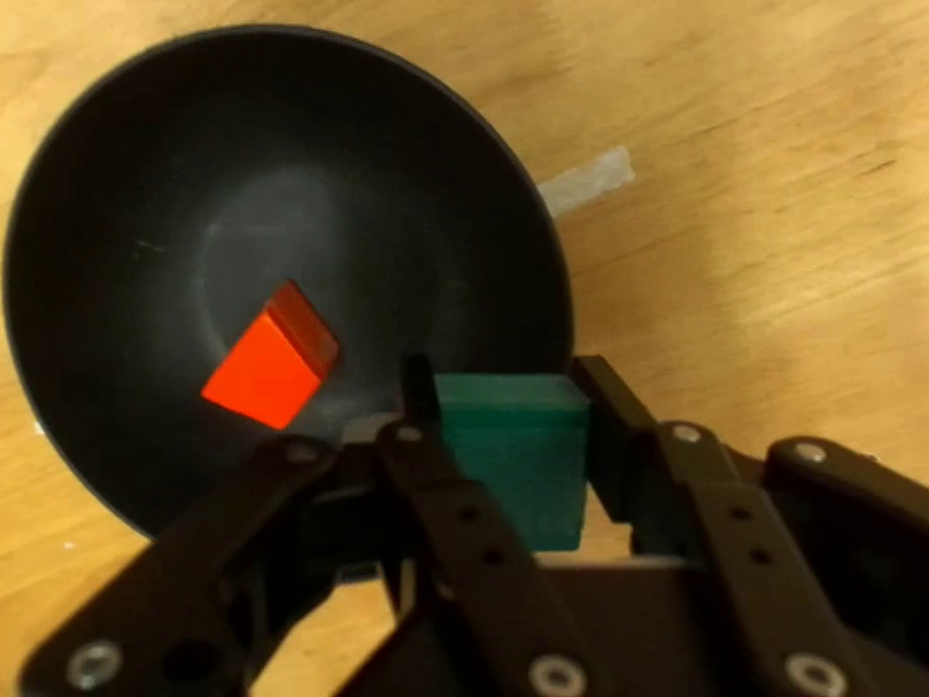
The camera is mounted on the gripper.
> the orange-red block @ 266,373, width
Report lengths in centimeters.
3.2 cm
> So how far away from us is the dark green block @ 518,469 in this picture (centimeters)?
15.1 cm
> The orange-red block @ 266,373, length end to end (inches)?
1.8 in
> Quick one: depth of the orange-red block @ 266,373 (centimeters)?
25.2 cm
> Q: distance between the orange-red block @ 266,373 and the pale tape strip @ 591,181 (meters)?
0.132 m
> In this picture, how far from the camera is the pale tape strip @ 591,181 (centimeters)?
24.7 cm
